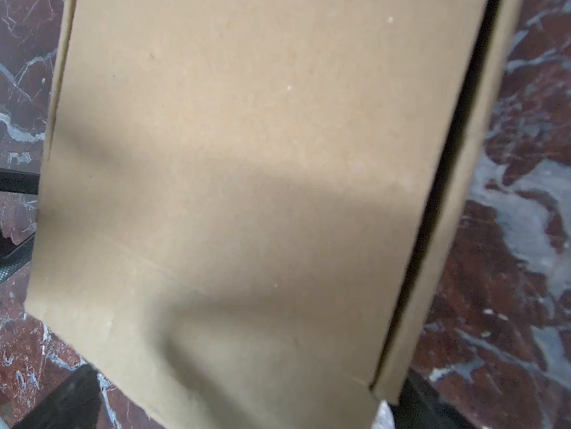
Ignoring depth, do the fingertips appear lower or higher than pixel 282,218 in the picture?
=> Lower.
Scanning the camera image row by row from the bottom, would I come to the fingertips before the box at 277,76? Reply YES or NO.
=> YES.
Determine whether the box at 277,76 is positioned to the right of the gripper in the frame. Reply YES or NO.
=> YES.
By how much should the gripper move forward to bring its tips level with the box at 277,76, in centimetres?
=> About 2.7 centimetres.
